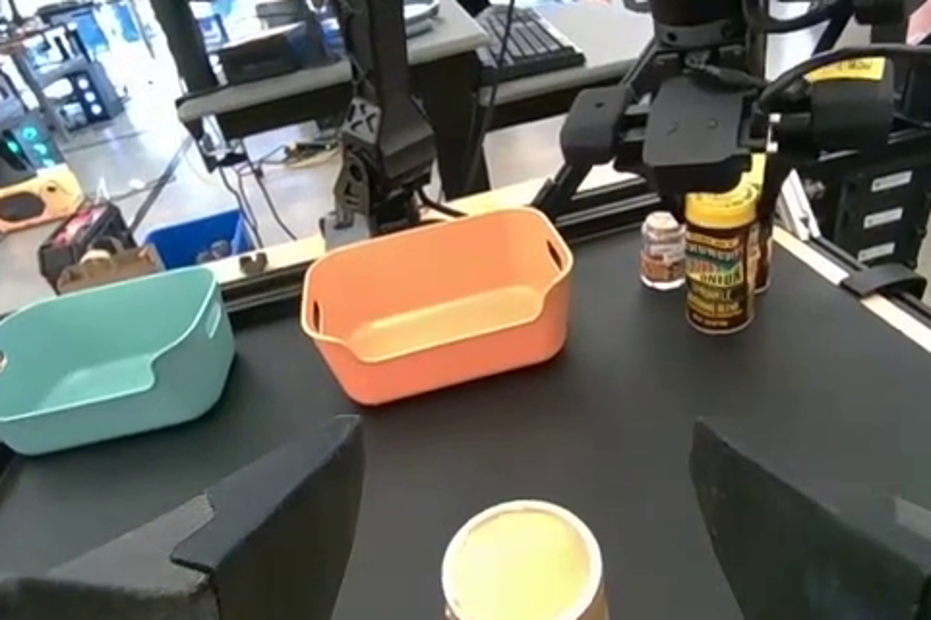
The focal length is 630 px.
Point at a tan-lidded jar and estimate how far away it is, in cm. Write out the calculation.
Location: (521, 560)
Edge pixels: (444, 592), (602, 592)
Size in the image = 602 - 444 = 158 px
Physical size ~ 5.6 cm
Distance from the camera = focal length * physical size / size in the image = 630 * 5.6 / 158 = 22.3 cm
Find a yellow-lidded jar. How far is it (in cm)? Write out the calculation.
Location: (720, 214)
Edge pixels: (686, 254), (751, 254)
Size in the image = 751 - 686 = 65 px
Physical size ~ 4.5 cm
Distance from the camera = focal length * physical size / size in the image = 630 * 4.5 / 65 = 43.6 cm
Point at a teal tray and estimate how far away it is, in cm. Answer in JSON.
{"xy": [101, 367], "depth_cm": 60.7}
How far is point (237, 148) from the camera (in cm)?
98.9
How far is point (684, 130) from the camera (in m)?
0.34
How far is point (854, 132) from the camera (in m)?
0.34
